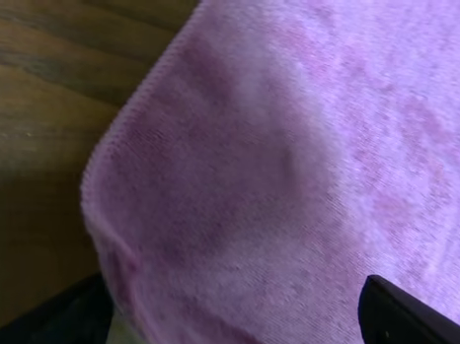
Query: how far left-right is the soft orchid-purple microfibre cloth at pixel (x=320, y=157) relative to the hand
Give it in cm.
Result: Right 4.1 centimetres
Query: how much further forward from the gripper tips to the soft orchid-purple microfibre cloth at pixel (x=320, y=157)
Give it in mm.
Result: 69 millimetres
